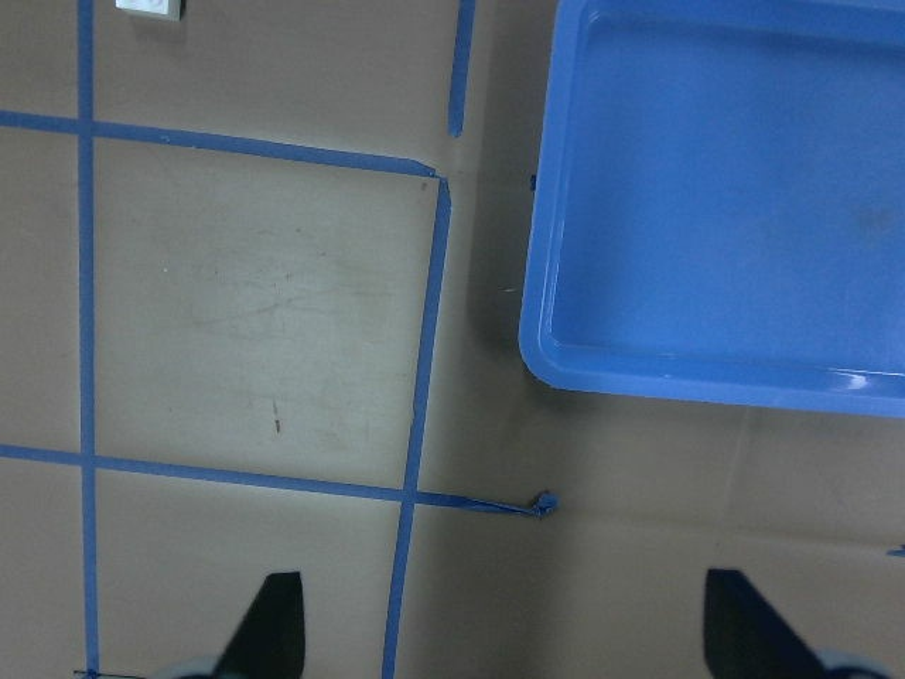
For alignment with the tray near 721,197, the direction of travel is right.
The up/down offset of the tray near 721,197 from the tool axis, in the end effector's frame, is 124 mm up.
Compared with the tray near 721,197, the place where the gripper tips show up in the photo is lower.
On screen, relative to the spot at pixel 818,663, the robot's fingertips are higher.
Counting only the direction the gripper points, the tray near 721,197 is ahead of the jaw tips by 292 mm.
